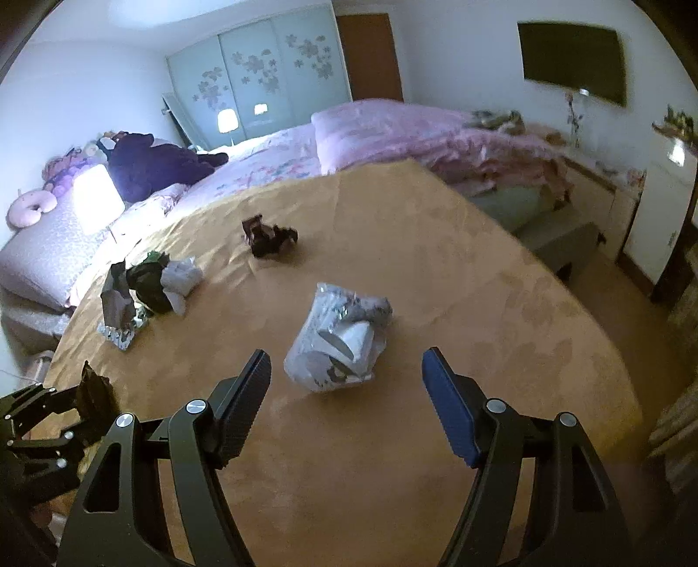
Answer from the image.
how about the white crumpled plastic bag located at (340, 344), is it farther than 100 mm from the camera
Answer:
yes
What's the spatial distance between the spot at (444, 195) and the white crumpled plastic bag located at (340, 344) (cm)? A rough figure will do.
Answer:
25
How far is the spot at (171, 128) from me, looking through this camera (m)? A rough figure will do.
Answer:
2.20
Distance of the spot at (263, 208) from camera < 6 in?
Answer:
no
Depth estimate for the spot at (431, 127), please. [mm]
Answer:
778
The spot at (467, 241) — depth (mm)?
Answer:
228
